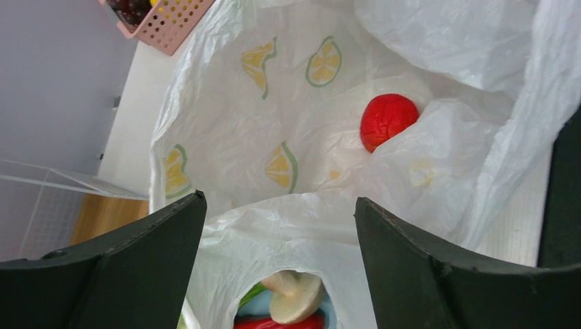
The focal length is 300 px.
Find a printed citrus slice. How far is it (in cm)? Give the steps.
Position in the image: (323, 66)
Opposite edges: (310, 84), (338, 47)
Size in the image = sqrt((338 - 310)^2 + (84 - 47)^2) = 46 px
True size: about 6.1 cm
Distance from the camera = focal length * true size / size in the image = 300 * 6.1 / 46 = 39.8 cm
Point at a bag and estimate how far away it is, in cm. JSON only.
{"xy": [289, 62], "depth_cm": 33.4}
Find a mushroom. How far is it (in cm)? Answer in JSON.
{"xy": [297, 288], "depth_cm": 31.6}
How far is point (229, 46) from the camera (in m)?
0.21
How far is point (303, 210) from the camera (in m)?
0.25
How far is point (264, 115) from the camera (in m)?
0.33
